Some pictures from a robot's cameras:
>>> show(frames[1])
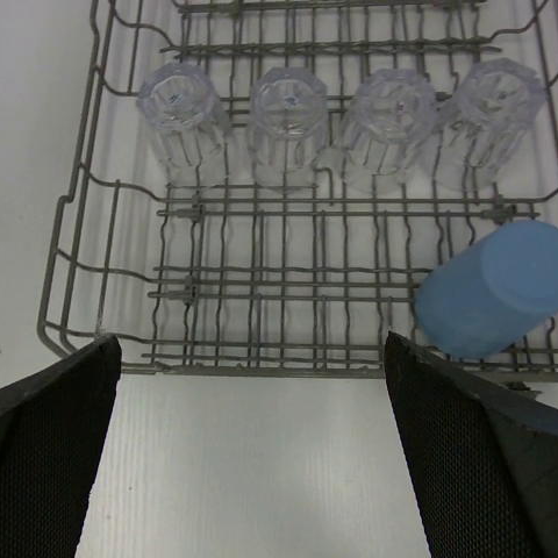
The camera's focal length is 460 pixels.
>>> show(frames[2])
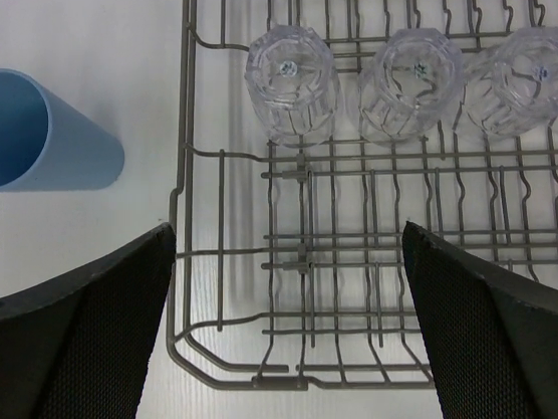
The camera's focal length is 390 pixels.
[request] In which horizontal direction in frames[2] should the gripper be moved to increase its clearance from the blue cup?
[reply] right
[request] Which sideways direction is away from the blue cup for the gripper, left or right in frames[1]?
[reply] left
